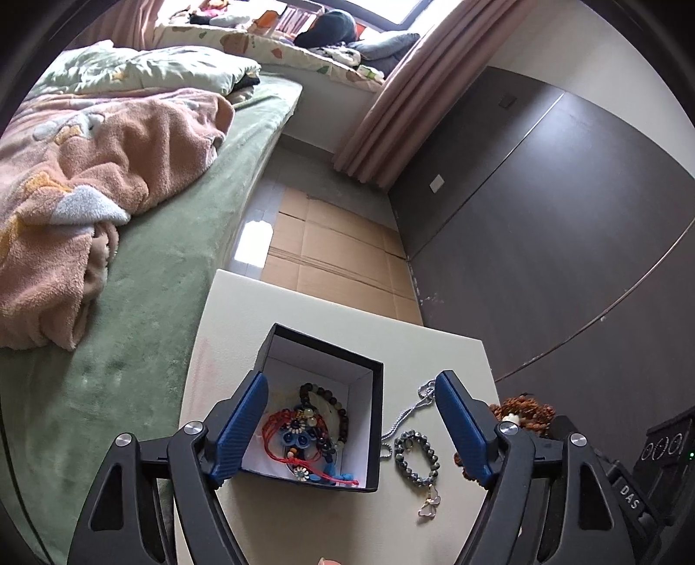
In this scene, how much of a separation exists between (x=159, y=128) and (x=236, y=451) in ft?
1.29

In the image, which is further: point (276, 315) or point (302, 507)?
point (276, 315)

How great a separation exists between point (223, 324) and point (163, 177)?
0.703 ft

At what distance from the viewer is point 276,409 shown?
0.702 feet

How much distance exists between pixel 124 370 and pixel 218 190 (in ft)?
0.94

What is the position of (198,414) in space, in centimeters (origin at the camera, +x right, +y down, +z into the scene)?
(-12.2, 9.0, 17.7)

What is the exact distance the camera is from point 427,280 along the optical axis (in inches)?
45.38

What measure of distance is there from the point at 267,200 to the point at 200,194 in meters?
0.83

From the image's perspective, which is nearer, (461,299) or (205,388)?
(205,388)

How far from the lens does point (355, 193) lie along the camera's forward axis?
4.917 feet

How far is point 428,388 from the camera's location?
316 mm

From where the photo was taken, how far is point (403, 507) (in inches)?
8.26

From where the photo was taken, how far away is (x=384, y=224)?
144.8 cm

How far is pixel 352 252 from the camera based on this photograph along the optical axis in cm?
115.2

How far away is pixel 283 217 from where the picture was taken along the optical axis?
3.499ft

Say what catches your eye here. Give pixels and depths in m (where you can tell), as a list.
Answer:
- dark bead bracelet (326, 401)
- open black box (367, 430): 0.203 m

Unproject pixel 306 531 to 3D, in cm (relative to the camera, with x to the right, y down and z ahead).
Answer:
(-3.6, 19.0, 15.9)
